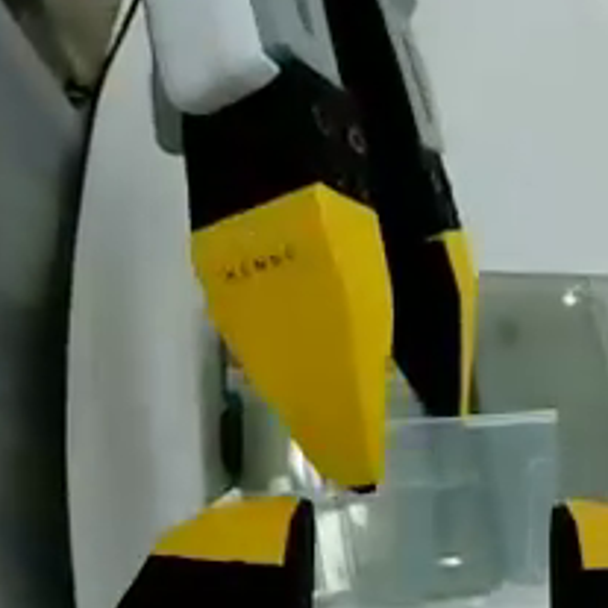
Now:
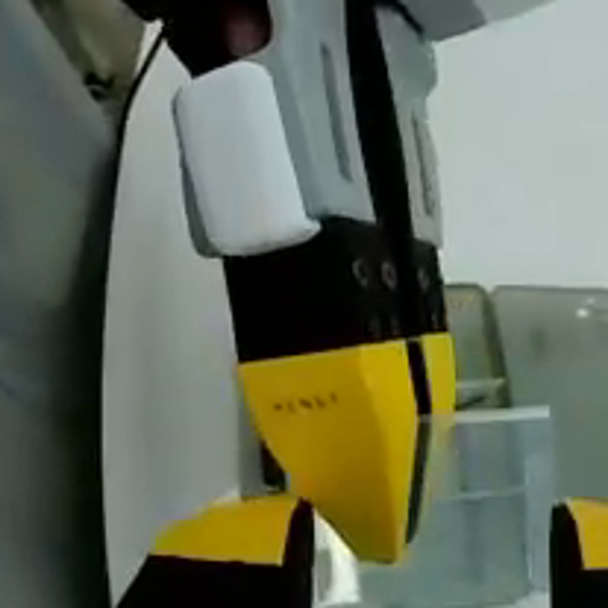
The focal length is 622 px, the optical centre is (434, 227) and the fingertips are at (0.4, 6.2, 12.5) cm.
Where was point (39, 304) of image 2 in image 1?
[8, 301]
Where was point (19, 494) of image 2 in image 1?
out of view
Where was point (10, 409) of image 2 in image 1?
out of view
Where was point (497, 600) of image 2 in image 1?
[474, 589]
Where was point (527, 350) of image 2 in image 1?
[495, 337]
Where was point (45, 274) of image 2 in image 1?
[14, 271]
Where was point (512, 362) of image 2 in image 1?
[480, 349]
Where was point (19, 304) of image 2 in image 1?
out of view
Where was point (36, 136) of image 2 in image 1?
[7, 132]
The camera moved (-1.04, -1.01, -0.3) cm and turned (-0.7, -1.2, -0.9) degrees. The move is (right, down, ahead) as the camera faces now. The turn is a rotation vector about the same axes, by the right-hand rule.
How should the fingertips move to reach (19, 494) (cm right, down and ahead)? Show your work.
Match in image 1: out of view, so can't triangulate
Depth ≈ 22.0 cm
Right of the camera ≈ -19.1 cm
Down from the camera ≈ 12.3 cm
From the fingertips = (right, down, depth) - fingertips = (-19.1, 12.3, 22.0) - (0.4, 6.2, 12.5) = (-19.5, 6.1, 9.5) cm
Would closing now pinch that exact spot? no
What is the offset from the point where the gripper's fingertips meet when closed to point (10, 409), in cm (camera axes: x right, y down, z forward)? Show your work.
Match in image 1: out of view, so can't triangulate
Depth ≈ 23.1 cm
Right of the camera ≈ -19.7 cm
Down from the camera ≈ 8.5 cm
From the fingertips = (right, down, depth) - fingertips = (-19.7, 8.5, 23.1) - (0.4, 6.2, 12.5) = (-20.1, 2.3, 10.6) cm
Would closing now pinch that exact spot? no
